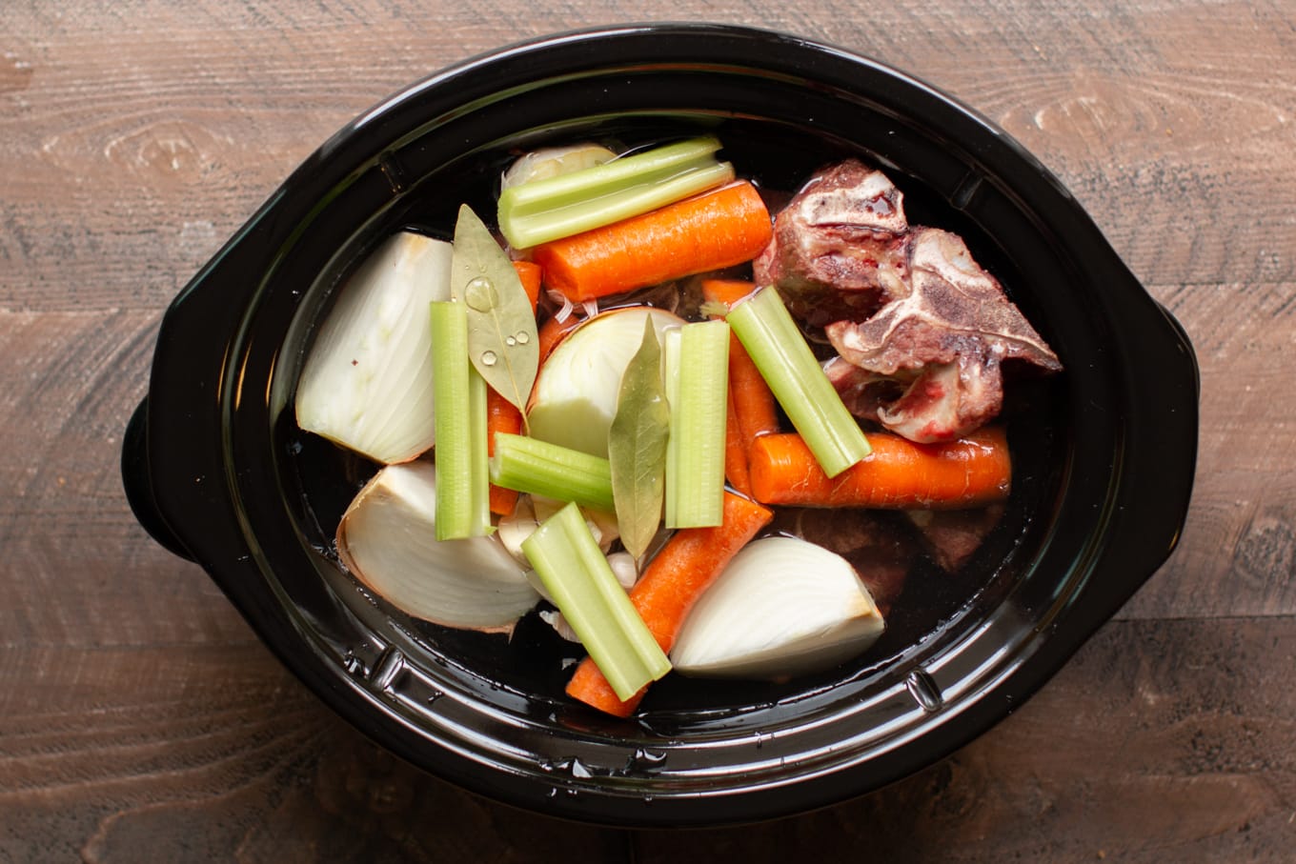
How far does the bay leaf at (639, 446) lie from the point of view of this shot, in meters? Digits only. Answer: 0.455
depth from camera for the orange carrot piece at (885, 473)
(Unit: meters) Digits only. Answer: 0.478
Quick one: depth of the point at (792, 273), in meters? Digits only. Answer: 0.468
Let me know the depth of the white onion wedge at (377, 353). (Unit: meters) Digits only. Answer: 0.467
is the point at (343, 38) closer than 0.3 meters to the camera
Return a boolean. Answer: False
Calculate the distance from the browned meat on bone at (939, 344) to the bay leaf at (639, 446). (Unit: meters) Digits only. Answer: 0.109
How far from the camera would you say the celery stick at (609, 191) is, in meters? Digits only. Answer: 0.470
